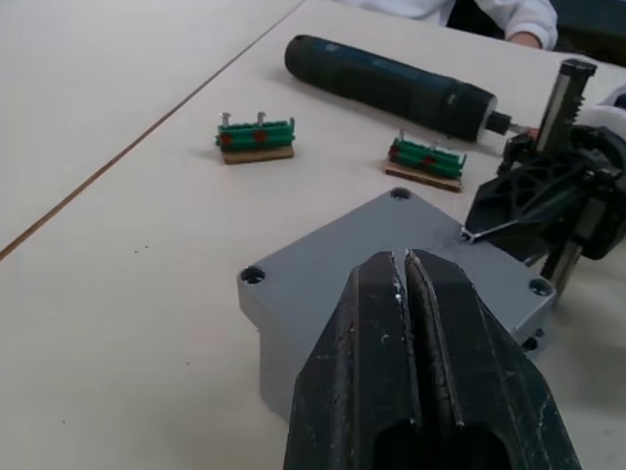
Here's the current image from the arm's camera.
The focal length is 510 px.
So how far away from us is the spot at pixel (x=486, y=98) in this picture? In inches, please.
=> Around 13.7 in
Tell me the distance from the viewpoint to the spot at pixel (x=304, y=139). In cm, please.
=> Around 33.9 cm
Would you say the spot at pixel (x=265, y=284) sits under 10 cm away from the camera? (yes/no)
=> No
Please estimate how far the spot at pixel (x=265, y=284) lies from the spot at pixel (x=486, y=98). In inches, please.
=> Around 10.2 in
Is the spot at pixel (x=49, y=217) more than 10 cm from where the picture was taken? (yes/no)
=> Yes
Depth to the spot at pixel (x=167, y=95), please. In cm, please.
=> Around 36.1 cm
